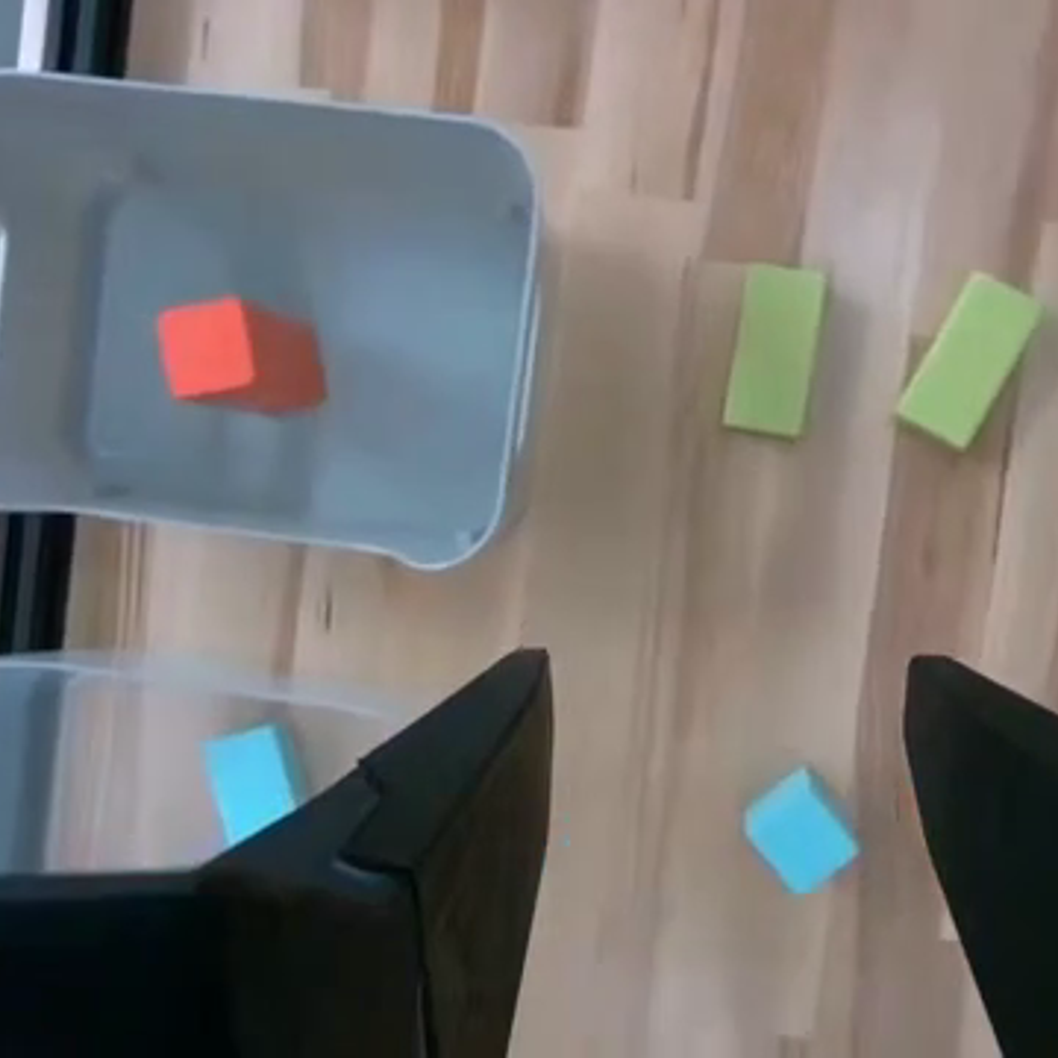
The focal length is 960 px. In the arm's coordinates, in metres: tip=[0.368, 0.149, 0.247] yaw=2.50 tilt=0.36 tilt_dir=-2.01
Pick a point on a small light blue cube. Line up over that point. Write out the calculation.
Small light blue cube: pixel (797, 833)
Spot straight below the gripper: (750, 590)
Offset right in the picture ≈ 0.016 m
Offset up in the picture ≈ -0.085 m
Picture right, in the arm's axes = (cos(yaw), sin(yaw)) = (cos(2.50), sin(2.50)) = (-0.801, 0.598)
Picture up, in the arm's axes = (-sin(yaw), cos(yaw)) = (-0.598, -0.801)
Move = offset right × picture right + offset up × picture up = 0.016 × (-0.801, 0.598) + (-0.085) × (-0.598, -0.801) = (0.038, 0.078) m
Target = tip + move = (0.368, 0.149) + (0.038, 0.078) = (0.406, 0.227) m
Distance to move = √(0.038² + 0.078²) = 0.087 m
Already lined up (within 0.02 m)? 0.087 ≥ 0.02, so no
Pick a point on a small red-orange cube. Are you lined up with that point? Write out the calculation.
Small red-orange cube: pixel (242, 365)
Spot straight below the gripper: (750, 590)
Offset right in the picture ≈ -0.164 m
Offset up in the picture ≈ 0.076 m
Picture right, in the arm's axes = (cos(yaw), sin(yaw)) = (cos(2.50), sin(2.50)) = (-0.801, 0.598)
Picture up, in the arm's axes = (-sin(yaw), cos(yaw)) = (-0.598, -0.801)
Move = offset right × picture right + offset up × picture up = -0.164 × (-0.801, 0.598) + 0.076 × (-0.598, -0.801) = (0.086, -0.159) m
Target = tip + move = (0.368, 0.149) + (0.086, -0.159) = (0.454, -0.010) m
Distance to move = √(0.086² + (-0.159)²) = 0.181 m
Lined up (within 0.02 m)? 0.181 ≥ 0.02, so no
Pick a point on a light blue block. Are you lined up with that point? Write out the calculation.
Light blue block: pixel (257, 783)
Spot straight below the gripper: (750, 590)
Offset right in the picture ≈ -0.184 m
Offset up in the picture ≈ -0.071 m
Picture right, in the arm's axes = (cos(yaw), sin(yaw)) = (cos(2.50), sin(2.50)) = (-0.801, 0.598)
Picture up, in the arm's axes = (-sin(yaw), cos(yaw)) = (-0.598, -0.801)
Move = offset right × picture right + offset up × picture up = -0.184 × (-0.801, 0.598) + (-0.071) × (-0.598, -0.801) = (0.190, -0.053) m
Target = tip + move = (0.368, 0.149) + (0.190, -0.053) = (0.558, 0.096) m
Distance to move = √(0.190² + (-0.053)²) = 0.197 m
Lined up (within 0.02 m)? 0.197 ≥ 0.02, so no
